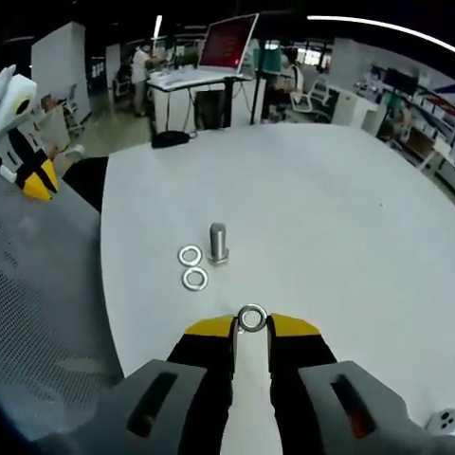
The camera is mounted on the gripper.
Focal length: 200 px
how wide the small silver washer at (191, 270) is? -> 3.5 centimetres
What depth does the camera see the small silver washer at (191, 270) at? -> 26.5 centimetres
